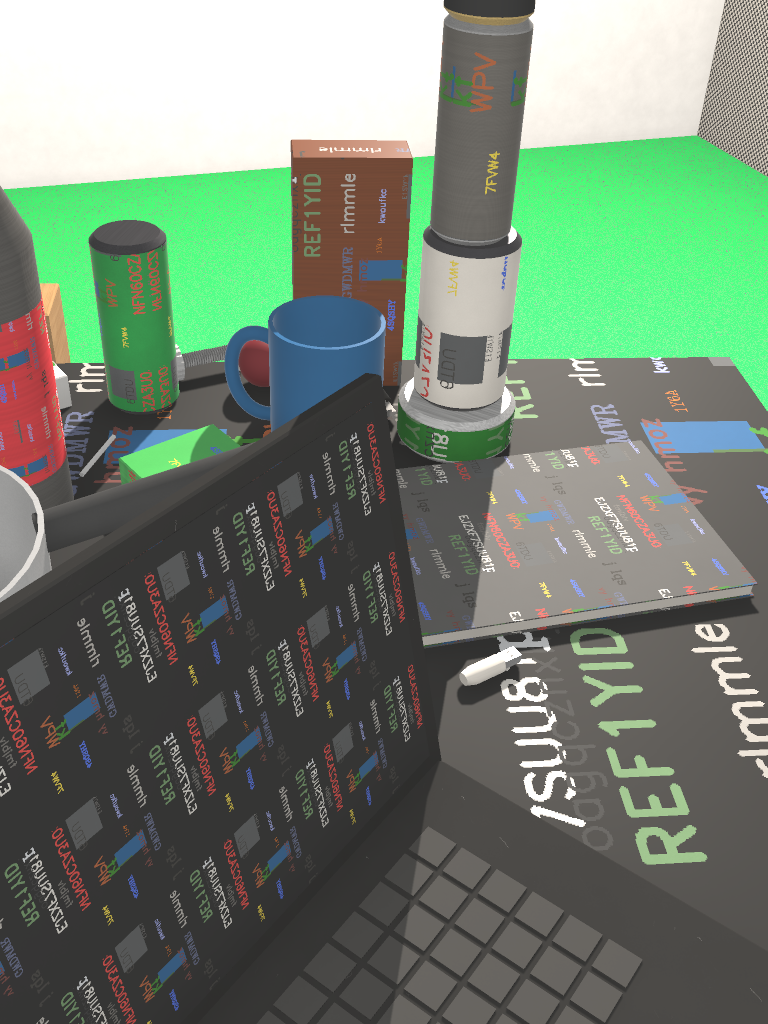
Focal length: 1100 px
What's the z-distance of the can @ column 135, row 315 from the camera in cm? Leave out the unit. 77.0
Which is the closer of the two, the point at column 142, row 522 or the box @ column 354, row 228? point at column 142, row 522
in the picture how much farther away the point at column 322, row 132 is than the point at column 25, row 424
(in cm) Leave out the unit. 320.2
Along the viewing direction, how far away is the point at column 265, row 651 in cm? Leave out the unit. 42.8
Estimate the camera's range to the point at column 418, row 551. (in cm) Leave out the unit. 68.8
